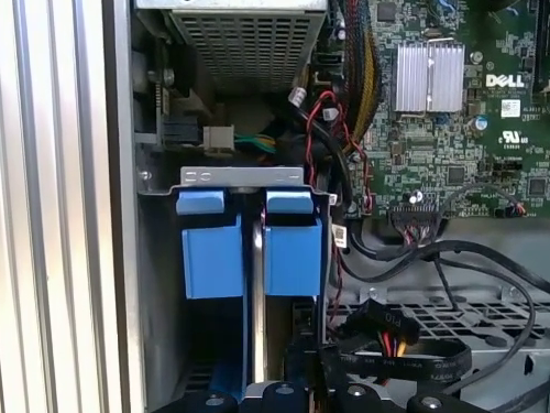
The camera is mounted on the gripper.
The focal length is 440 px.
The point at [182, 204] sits 15.3 centimeters from the camera.
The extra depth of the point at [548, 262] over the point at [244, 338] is 14.3 centimeters.
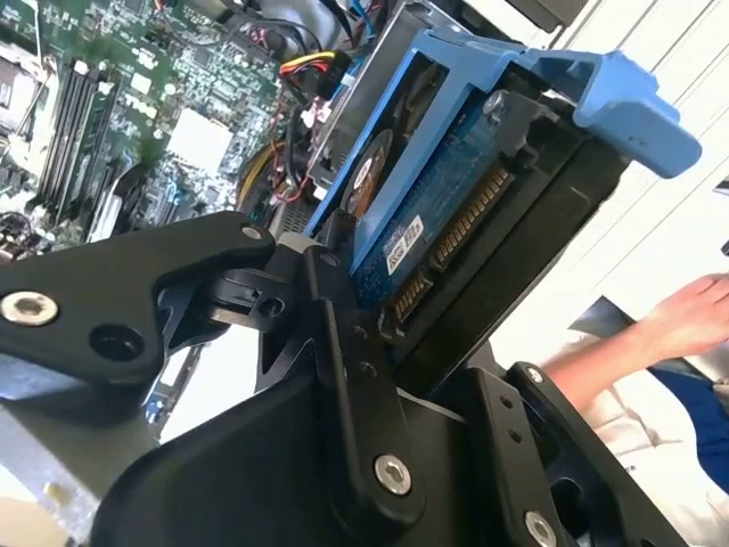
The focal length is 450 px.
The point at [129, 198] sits 37.7 centimeters from the camera.
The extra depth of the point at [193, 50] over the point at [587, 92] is 28.1 centimeters.
